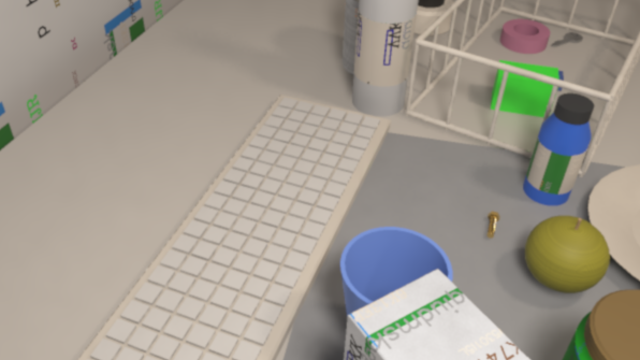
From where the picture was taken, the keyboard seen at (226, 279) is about 20.1 in away.
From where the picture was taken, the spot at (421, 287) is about 14.5 in away.
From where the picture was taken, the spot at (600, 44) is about 33.4 in away.
